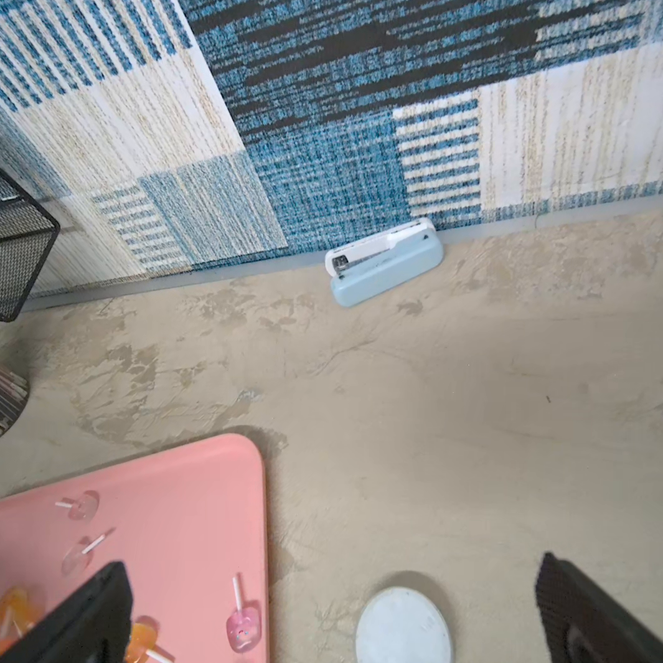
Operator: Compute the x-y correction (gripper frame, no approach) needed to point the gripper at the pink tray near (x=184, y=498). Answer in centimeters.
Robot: left by 12.3 centimetres and down by 15.7 centimetres
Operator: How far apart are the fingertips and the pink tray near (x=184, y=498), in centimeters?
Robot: 27.3 centimetres
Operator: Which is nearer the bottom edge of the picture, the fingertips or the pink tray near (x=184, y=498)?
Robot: the fingertips
